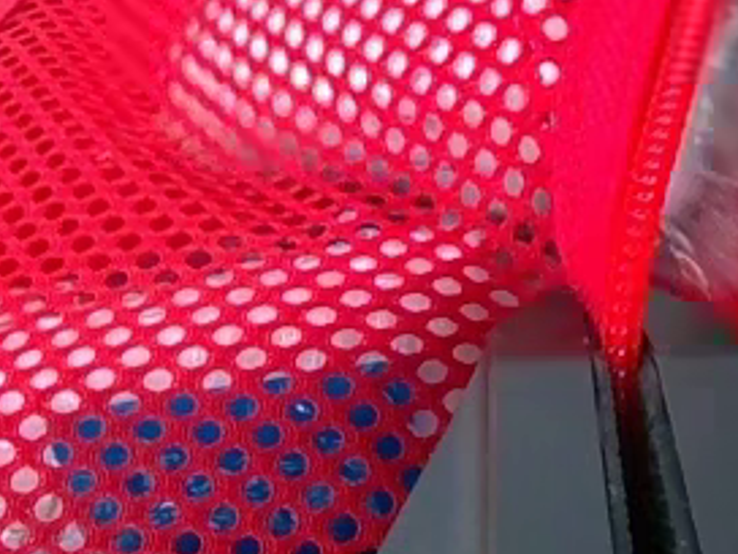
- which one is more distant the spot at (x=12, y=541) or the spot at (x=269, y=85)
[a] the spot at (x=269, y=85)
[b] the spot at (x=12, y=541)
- a
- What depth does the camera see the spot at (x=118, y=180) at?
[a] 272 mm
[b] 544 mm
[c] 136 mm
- c
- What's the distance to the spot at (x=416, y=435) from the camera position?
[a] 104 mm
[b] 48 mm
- a
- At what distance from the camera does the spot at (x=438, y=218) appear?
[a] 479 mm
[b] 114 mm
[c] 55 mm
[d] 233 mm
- b
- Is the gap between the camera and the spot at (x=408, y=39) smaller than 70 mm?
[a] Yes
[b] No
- b
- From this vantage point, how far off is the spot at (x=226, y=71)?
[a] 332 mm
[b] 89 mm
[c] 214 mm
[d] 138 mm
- d
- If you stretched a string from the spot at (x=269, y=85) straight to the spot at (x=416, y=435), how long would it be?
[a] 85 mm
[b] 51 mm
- b
